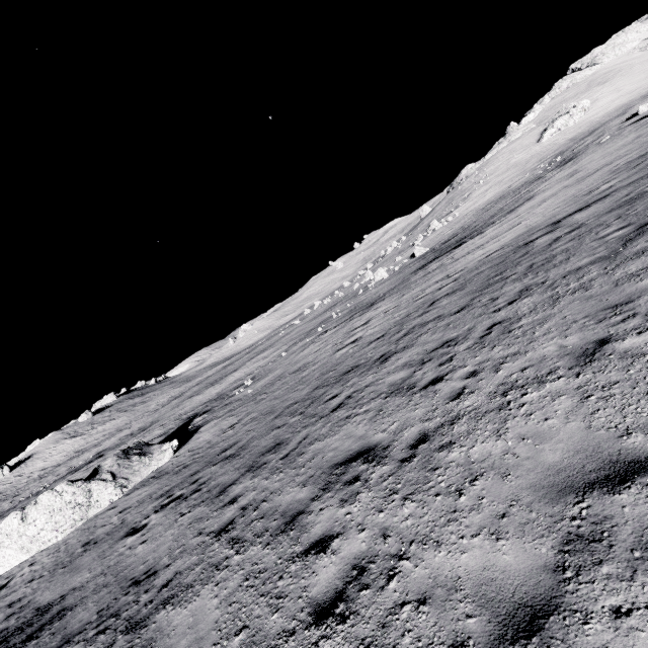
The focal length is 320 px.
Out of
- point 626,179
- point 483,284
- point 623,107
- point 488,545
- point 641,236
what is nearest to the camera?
point 488,545

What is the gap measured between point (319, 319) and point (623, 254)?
34.6 metres

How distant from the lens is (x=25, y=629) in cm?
839

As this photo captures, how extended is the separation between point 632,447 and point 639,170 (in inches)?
640

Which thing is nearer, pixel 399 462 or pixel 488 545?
pixel 488 545

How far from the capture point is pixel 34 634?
7.86 meters

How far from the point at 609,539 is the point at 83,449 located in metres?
72.8

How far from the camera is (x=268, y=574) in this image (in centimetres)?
502

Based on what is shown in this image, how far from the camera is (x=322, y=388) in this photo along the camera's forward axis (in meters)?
12.5

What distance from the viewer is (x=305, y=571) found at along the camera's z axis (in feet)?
15.2

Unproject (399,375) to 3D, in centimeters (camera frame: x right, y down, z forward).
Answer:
(209, 142, 898)

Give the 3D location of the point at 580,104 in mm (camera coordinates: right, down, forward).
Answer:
(47630, -40678, 60125)

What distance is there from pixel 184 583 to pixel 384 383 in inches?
244

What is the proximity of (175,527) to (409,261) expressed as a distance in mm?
37158

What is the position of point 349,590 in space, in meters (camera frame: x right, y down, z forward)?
(0.31, 3.25, 3.95)

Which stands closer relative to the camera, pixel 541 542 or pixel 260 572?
pixel 541 542

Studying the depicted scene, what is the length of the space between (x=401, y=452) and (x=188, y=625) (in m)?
4.32

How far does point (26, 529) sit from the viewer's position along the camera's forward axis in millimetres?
14453

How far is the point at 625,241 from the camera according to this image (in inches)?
317

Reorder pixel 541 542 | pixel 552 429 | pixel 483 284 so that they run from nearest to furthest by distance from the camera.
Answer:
pixel 541 542 < pixel 552 429 < pixel 483 284

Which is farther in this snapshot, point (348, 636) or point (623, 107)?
point (623, 107)

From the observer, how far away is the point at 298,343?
3109cm

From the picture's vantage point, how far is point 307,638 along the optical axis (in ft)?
12.2
